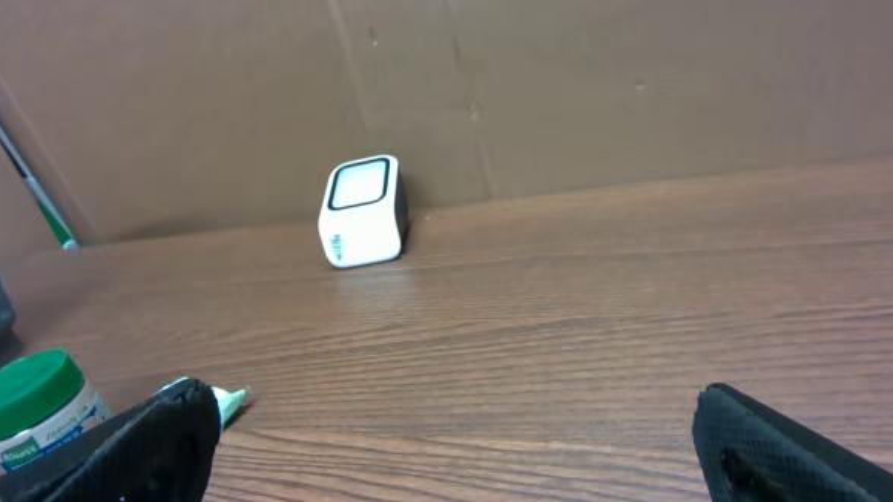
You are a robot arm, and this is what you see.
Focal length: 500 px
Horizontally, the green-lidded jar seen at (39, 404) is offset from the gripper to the left.
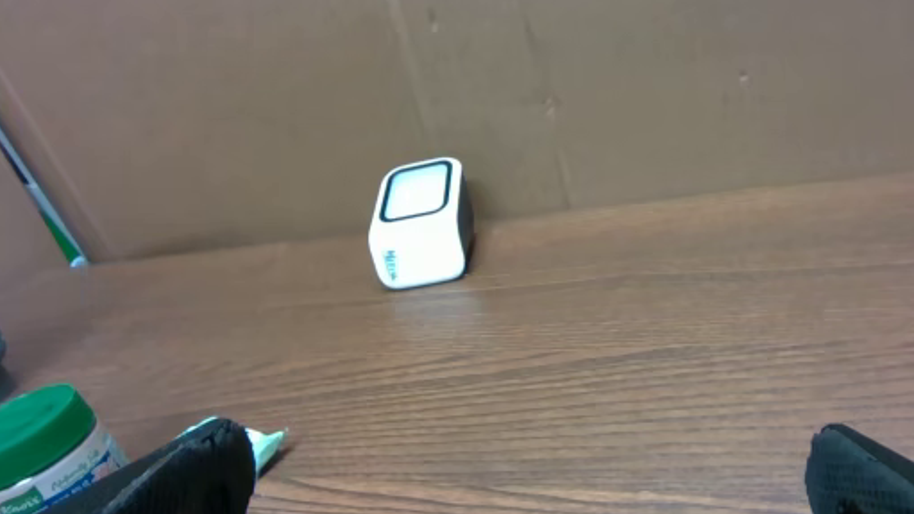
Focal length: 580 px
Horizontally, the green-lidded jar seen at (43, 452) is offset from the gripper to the left.
